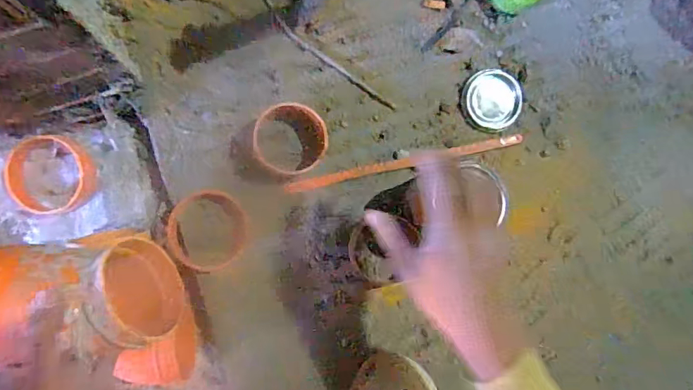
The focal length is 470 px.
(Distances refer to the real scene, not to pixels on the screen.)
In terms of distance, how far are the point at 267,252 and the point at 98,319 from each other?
0.238m

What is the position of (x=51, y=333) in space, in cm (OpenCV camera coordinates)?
(-21.3, 10.0, 33.8)

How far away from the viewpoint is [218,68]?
22.02 inches

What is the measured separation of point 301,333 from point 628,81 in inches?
21.87

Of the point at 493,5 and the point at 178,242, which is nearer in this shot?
the point at 178,242

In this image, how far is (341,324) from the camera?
564 millimetres

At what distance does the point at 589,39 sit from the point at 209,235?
0.561 meters

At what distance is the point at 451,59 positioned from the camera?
600 millimetres

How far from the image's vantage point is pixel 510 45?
608 mm

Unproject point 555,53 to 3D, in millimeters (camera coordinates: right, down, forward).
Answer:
(278, -189, 621)

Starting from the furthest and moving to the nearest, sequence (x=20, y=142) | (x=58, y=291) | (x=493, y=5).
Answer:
(x=493, y=5) → (x=20, y=142) → (x=58, y=291)

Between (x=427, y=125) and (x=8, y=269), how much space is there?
0.450m

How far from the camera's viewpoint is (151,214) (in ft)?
1.838

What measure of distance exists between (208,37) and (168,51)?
4.9 centimetres

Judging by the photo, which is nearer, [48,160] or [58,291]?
[58,291]

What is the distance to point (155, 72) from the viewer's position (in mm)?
534

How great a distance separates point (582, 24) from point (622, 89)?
108mm

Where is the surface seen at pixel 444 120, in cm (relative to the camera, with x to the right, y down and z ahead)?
(12.3, -9.4, 58.7)

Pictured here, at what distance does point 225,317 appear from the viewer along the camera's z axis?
1.849 feet

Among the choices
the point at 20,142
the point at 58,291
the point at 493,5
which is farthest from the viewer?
the point at 493,5

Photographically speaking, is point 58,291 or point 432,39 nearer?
point 58,291

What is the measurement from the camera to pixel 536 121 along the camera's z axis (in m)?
0.617

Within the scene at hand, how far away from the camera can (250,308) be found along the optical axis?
567mm
